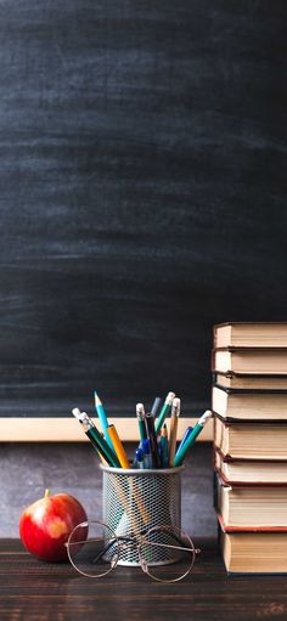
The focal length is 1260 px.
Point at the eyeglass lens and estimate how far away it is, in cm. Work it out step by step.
Position in the image: (94, 549)
Edge pixels: (93, 576), (95, 521)
Apparent size = √((95 - 93)² + (576 - 521)²) = 55 px
Physical size ≈ 5.6 cm
Depth = focal length × physical size / apparent size = 1260 × 5.6 / 55 = 128.3 cm
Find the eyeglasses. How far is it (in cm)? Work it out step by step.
Position in the image: (146, 543)
Edge pixels: (66, 546), (198, 553)
Apparent size = √((198 - 66)² + (553 - 546)²) = 132 px
Physical size ≈ 13.4 cm
Depth = focal length × physical size / apparent size = 1260 × 13.4 / 132 = 127.9 cm
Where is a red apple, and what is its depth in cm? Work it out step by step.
Position in the image: (51, 525)
Edge pixels: (32, 553), (72, 496)
Apparent size = √((72 - 32)² + (553 - 496)²) = 70 px
Physical size ≈ 7.0 cm
Depth = focal length × physical size / apparent size = 1260 × 7.0 / 70 = 126.0 cm
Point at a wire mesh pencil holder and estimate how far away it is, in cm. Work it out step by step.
Position in the image: (141, 506)
Edge pixels: (135, 565), (144, 470)
Apparent size = √((144 - 135)² + (565 - 470)²) = 95 px
Physical size ≈ 9.6 cm
Depth = focal length × physical size / apparent size = 1260 × 9.6 / 95 = 127.3 cm
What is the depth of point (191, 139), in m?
1.436
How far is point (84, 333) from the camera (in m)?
1.418
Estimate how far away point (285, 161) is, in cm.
143.8
